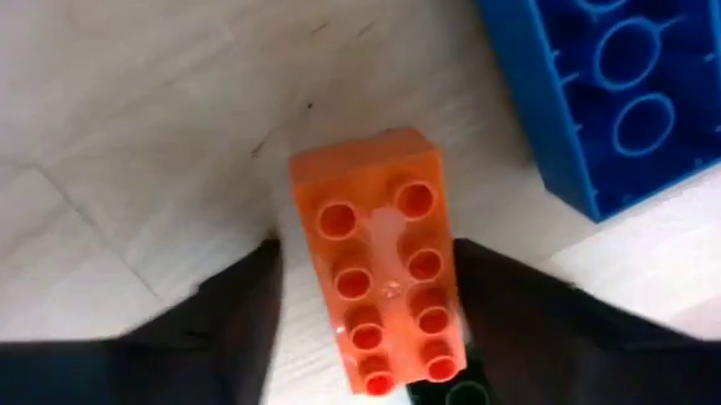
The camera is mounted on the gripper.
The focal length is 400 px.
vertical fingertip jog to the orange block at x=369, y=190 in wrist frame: 3 centimeters up
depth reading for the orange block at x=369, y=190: 8 centimeters
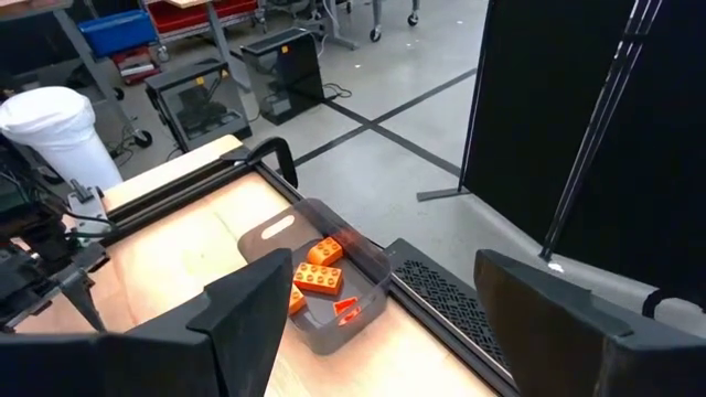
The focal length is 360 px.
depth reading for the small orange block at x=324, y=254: 54 centimeters
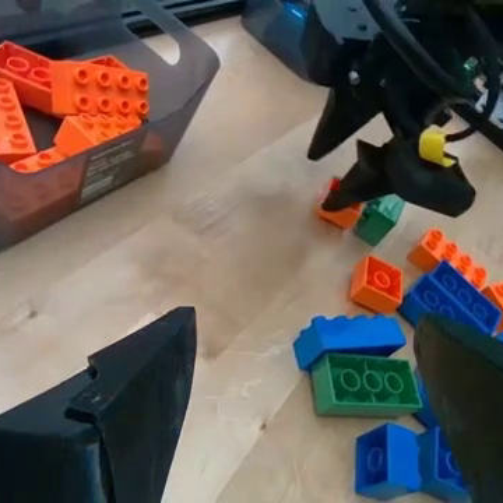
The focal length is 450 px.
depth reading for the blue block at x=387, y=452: 24 centimeters
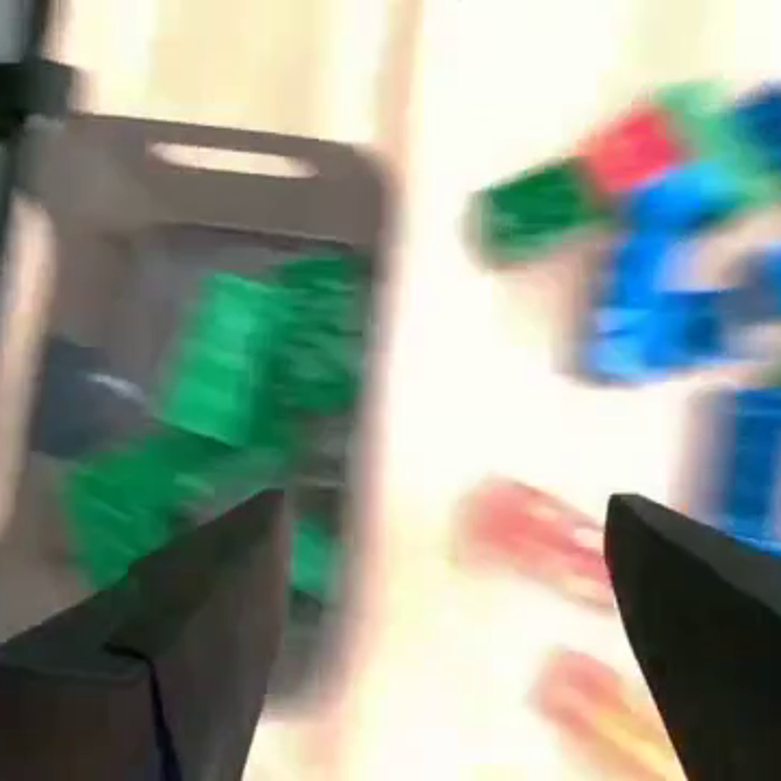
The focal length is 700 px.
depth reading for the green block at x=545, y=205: 31 centimeters
